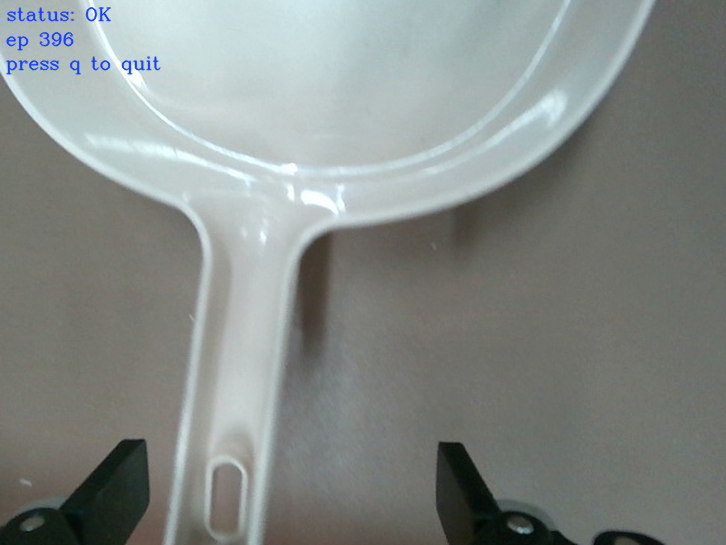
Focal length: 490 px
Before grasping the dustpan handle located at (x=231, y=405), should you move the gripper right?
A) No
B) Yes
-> A) No
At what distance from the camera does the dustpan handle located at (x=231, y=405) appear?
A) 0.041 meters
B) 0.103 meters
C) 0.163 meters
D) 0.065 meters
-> C) 0.163 meters
